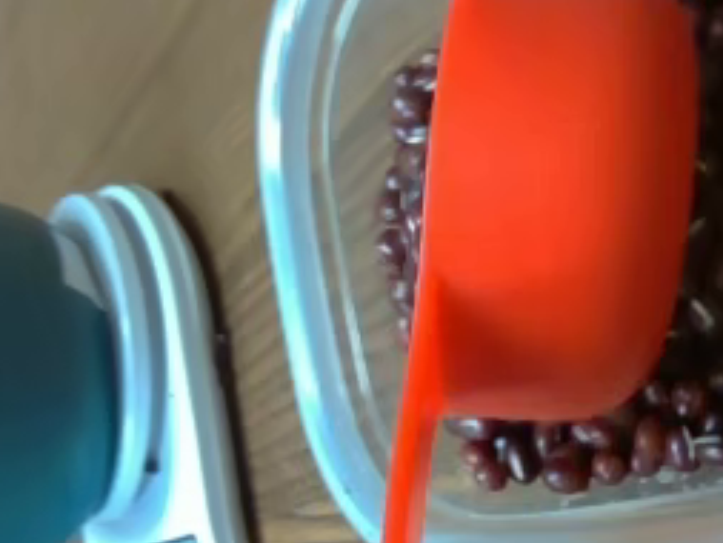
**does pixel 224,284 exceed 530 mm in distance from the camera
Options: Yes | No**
No

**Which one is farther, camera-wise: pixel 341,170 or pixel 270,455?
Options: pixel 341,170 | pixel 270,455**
pixel 270,455

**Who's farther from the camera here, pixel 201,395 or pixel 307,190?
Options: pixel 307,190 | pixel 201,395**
pixel 201,395

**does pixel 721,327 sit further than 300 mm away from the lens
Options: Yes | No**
No

